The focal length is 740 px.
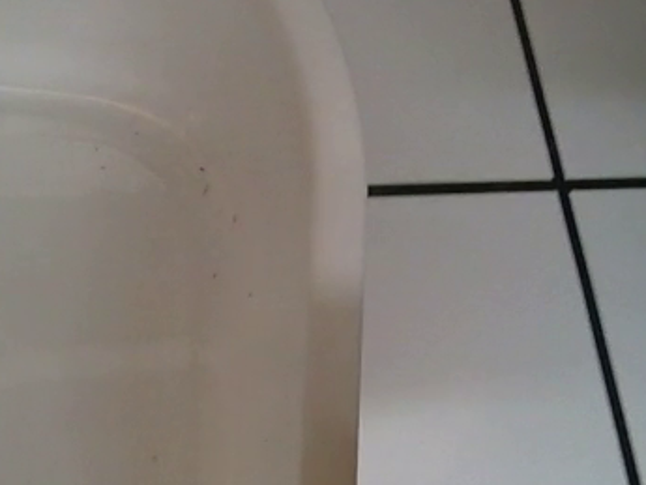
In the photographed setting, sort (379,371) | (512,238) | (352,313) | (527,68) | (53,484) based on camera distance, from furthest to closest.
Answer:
(527,68), (512,238), (379,371), (53,484), (352,313)

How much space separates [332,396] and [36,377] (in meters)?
0.10

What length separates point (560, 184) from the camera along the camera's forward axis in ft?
0.71

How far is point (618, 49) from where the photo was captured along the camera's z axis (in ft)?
0.79

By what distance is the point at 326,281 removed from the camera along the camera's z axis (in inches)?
3.13

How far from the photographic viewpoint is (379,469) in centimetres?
17.6

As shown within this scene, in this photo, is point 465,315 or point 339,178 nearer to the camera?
point 339,178

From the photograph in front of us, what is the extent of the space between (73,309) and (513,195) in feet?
0.41

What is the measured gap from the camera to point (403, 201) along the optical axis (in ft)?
0.68

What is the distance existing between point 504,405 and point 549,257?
4.5cm

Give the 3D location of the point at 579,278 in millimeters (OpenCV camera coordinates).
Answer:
(71, 10, 206)

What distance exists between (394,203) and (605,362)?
0.07 metres

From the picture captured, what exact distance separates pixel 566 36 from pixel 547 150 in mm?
43

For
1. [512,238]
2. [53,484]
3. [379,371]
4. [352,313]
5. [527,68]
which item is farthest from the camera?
[527,68]

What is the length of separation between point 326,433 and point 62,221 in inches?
4.31

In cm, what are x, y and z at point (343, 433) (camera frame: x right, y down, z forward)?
(0.2, 1.9, 7.4)

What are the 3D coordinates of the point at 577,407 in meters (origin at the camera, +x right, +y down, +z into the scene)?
(0.066, 0.043, 0.190)

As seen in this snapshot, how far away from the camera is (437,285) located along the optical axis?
0.20 metres

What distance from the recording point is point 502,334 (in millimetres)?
195

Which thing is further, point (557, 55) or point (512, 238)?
point (557, 55)

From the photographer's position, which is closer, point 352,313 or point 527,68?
point 352,313

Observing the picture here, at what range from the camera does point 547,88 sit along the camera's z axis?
230 millimetres

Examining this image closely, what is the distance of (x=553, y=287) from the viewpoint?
8.00 inches
